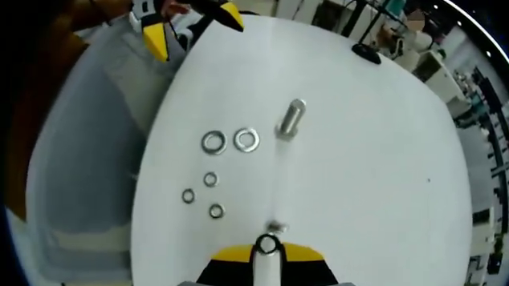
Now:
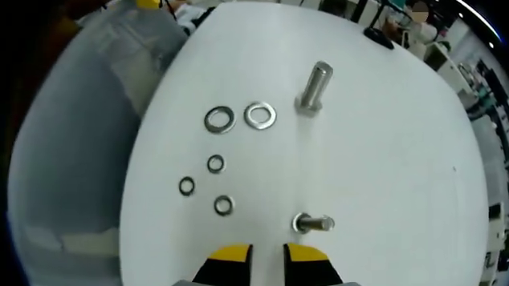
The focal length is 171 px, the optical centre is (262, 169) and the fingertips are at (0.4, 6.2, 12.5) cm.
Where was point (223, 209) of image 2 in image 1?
[216, 214]
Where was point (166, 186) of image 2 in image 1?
[171, 196]
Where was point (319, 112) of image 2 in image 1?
[296, 137]
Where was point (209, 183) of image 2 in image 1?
[205, 195]
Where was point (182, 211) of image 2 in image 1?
[185, 216]
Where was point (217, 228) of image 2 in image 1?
[212, 229]
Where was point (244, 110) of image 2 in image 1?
[233, 135]
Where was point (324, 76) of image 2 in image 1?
[298, 113]
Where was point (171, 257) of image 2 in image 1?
[176, 253]
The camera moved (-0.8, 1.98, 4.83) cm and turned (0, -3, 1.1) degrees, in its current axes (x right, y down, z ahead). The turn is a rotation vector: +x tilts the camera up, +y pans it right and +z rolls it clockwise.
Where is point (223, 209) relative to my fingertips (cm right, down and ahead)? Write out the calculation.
Same point in image 1: (216, 214)
Lens distortion: small
With the camera's turn undone = (216, 214) rotated by (0, 3, -1.1) degrees = (226, 214)
Shift in y = 214 − 209 = 5 px, too small to triangulate
Depth by eye ≈ 15.1 cm
Right of the camera ≈ -3.6 cm
Down from the camera ≈ 3.7 cm
Offset = (right, down, depth) − fingertips = (-3.6, 3.7, 15.1) − (0.4, 6.2, 12.5) = (-4.0, -2.5, 2.6) cm
Would closing now pinch that exact spot? no
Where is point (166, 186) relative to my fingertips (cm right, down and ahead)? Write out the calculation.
Same point in image 1: (171, 196)
Lens distortion: significant, but it mostly cancels in the depth
With the camera's turn undone = (171, 196) rotated by (0, 3, -1.1) degrees = (183, 197)
Shift in x = 183 − 166 = 17 px
Pixels from centre = 183 − 262 = -79 px
Depth = (focal length × move right − pixels from centre × move ahead) / shift = (171 × (-0.8) − (-79) × 4.83) / 17 = (-136.8 − (-381.57)) / 17 = 244.77 / 17 = 14.4 cm
Right of the camera ≈ -9.1 cm
Down from the camera ≈ 1.6 cm
Offset = (right, down, depth) − fingertips = (-9.1, 1.6, 14.4) − (0.4, 6.2, 12.5) = (-9.5, -4.6, 1.9) cm
Would closing now pinch that exact spot? no
